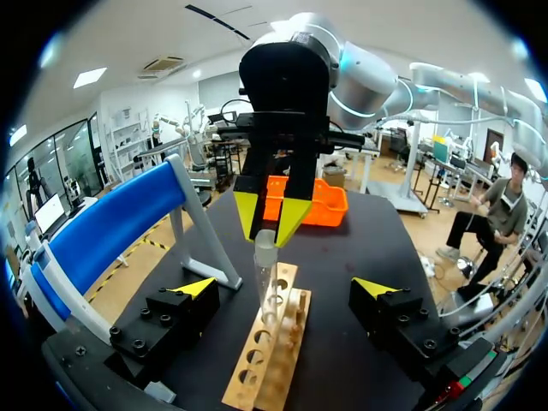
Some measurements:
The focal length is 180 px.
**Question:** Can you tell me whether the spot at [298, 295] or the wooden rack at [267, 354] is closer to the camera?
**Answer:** wooden rack at [267, 354]

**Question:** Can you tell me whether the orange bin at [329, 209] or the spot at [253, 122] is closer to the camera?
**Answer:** spot at [253, 122]

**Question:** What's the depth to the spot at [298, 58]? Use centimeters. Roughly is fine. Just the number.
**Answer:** 9

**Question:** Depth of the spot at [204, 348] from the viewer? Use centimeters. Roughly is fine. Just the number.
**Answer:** 23

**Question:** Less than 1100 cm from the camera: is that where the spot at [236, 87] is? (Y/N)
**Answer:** Y.

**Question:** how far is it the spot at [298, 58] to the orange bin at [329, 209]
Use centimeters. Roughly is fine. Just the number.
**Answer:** 42

